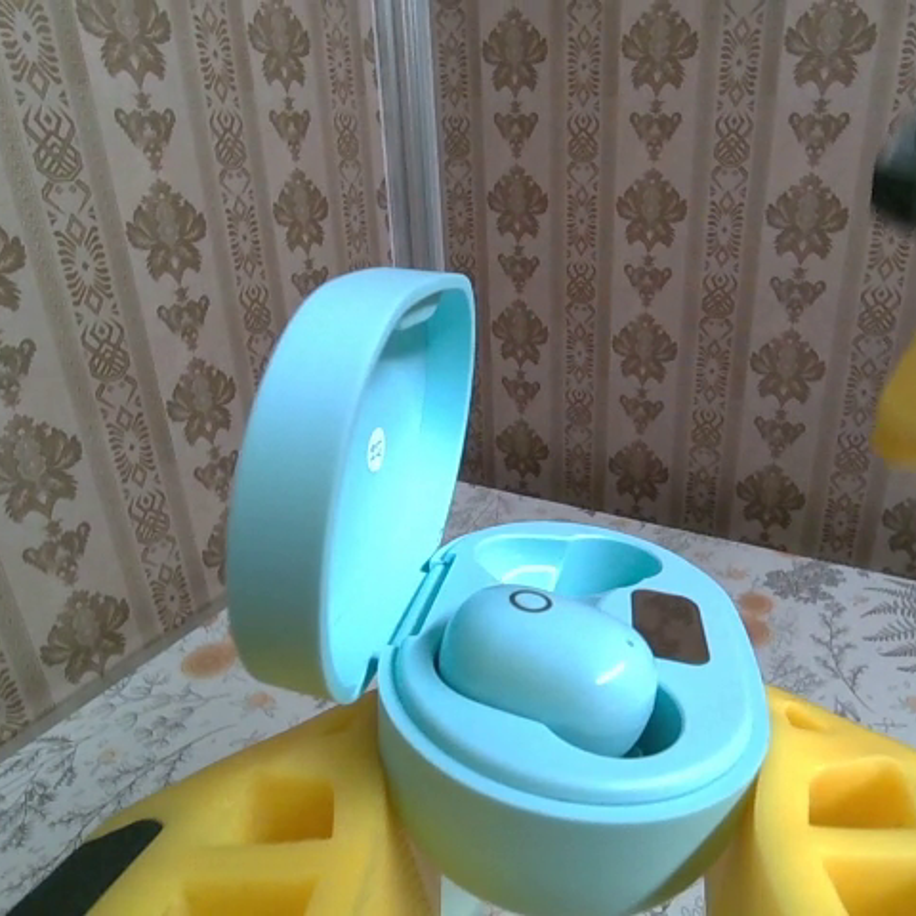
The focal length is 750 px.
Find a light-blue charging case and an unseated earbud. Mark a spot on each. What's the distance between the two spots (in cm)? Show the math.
Light-blue charging case: pixel (346, 590), depth ~ 8.2 cm
Unseated earbud: pixel (533, 653), depth ~ 6.8 cm
Gap across the image ~ 2.1 cm
Depth gap = 8.2 - 6.8 = 1.4 cm
Total distance = sqrt(gap across the image**2 + depth gap**2) = sqrt(2.1**2 + 1.4**2) = 2.5 cm
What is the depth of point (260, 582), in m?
0.064
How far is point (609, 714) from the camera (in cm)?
6.8
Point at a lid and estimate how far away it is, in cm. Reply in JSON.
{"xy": [325, 523], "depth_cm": 6.2}
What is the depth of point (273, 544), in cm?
6.3
